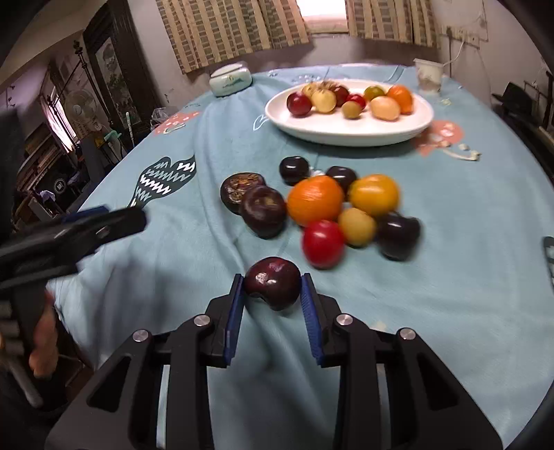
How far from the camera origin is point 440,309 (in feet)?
0.33

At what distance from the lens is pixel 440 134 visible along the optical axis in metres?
0.21

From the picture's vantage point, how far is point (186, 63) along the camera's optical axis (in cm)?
101.2

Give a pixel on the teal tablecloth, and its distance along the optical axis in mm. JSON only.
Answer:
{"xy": [450, 294], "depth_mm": 102}

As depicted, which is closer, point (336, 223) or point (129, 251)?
point (336, 223)

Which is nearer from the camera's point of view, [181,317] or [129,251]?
[181,317]

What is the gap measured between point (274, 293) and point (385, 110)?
0.28 meters

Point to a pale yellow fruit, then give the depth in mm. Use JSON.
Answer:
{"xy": [357, 227], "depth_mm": 137}

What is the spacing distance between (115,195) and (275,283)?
1.241 feet

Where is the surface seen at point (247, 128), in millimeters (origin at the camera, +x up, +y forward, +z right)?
(165, 330, -46)

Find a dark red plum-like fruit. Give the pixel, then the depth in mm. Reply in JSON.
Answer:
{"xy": [273, 282], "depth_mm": 109}

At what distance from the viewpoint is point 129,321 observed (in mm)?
145

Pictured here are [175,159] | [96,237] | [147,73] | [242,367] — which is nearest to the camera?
[96,237]

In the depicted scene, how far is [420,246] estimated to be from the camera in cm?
13.3

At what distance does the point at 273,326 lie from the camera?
126 mm

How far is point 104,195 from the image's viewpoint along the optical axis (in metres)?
0.34

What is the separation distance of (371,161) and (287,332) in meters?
0.19

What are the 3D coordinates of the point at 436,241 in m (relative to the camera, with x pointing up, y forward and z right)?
(-0.012, 0.131, 0.126)

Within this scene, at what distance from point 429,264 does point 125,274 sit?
281 millimetres

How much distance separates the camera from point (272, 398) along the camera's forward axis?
9.3 centimetres
